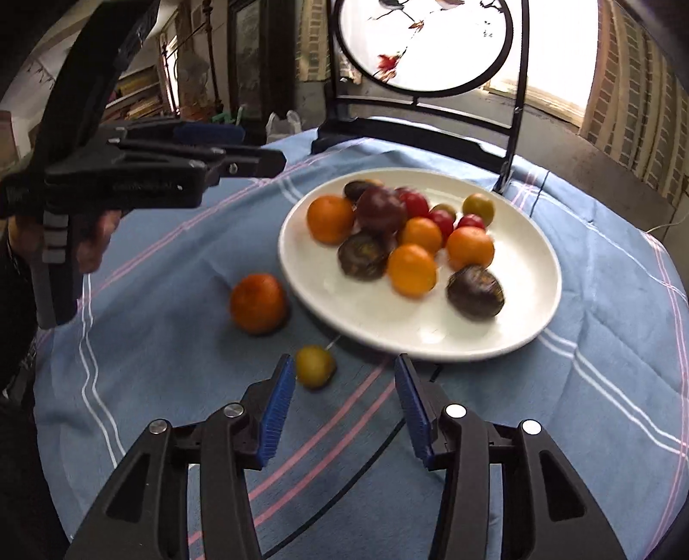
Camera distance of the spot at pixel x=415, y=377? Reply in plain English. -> Looks like 0.096 m.
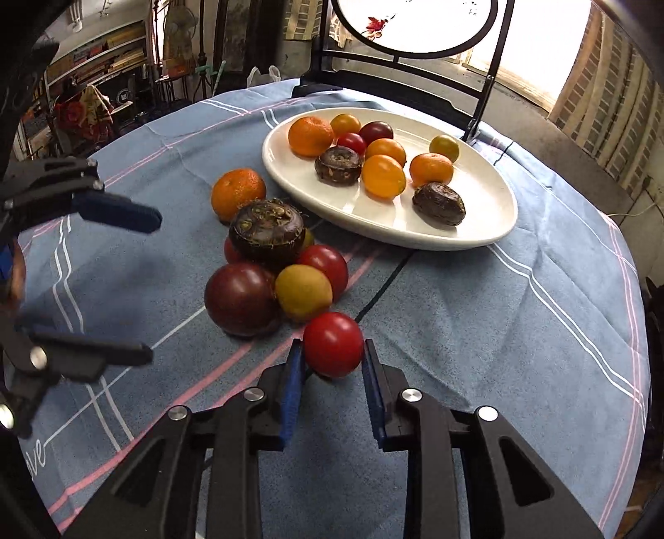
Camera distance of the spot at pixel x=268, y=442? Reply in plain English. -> Looks like 0.064 m.
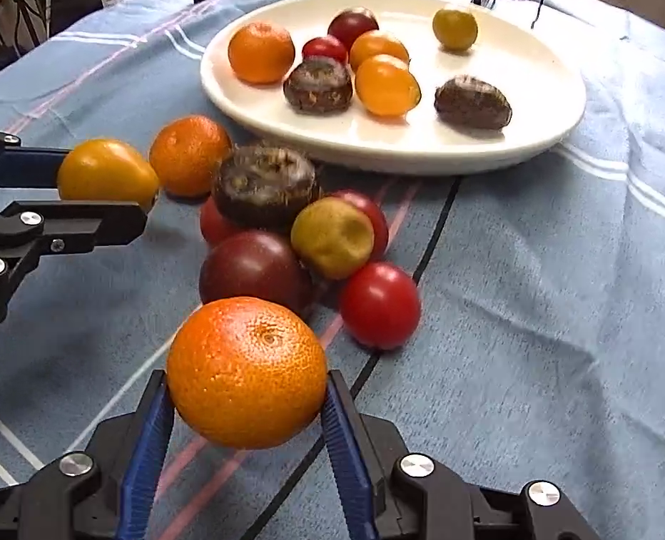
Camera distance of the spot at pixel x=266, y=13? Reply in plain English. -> Looks like 0.312 m.
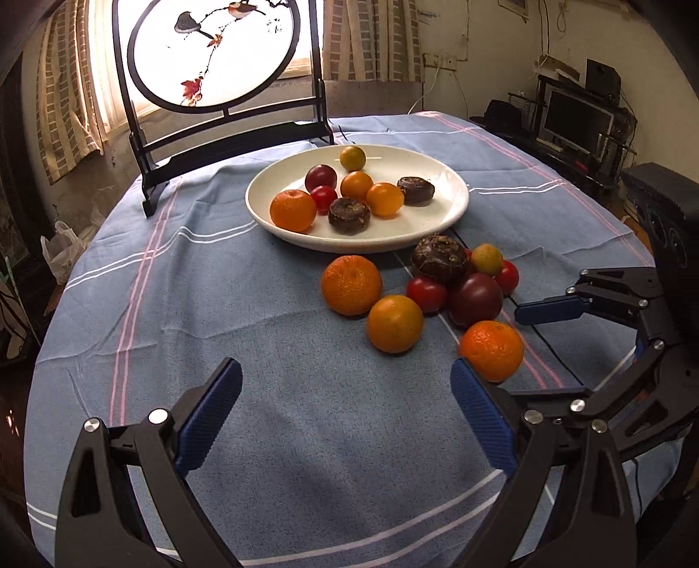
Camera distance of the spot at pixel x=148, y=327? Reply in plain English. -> Looks like 0.186 m.
